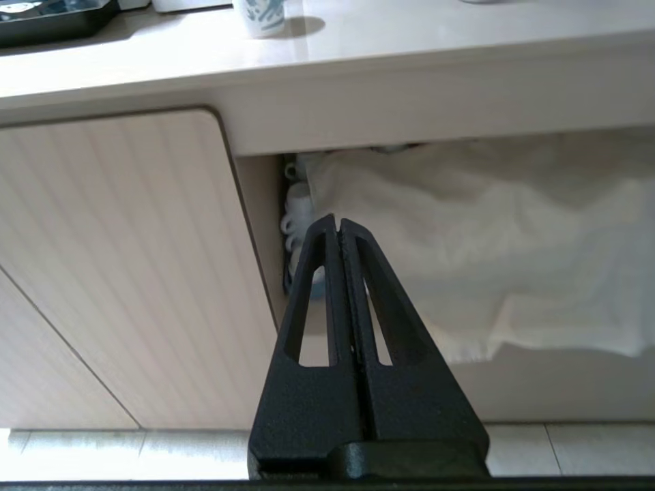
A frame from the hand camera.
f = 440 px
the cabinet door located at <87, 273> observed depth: 67 cm
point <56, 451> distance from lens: 110 cm
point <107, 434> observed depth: 112 cm
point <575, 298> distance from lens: 78 cm
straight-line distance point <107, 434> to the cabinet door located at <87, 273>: 66 cm
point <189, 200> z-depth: 57 cm
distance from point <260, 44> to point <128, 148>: 20 cm
